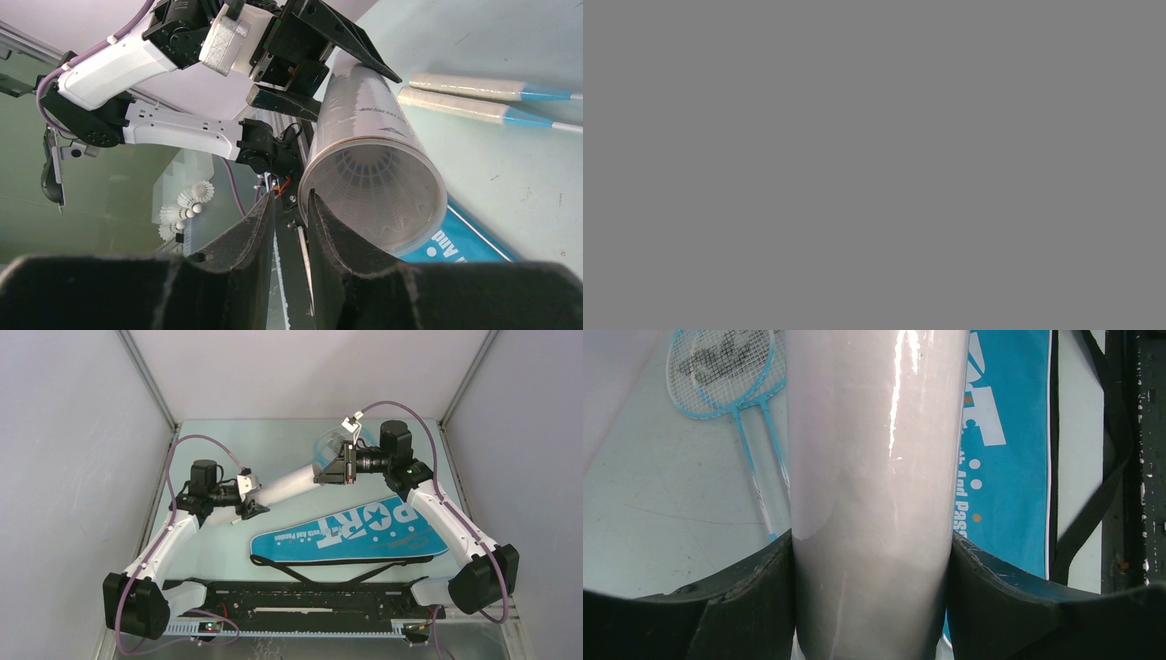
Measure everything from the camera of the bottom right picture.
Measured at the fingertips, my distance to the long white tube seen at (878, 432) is 7.2 cm.
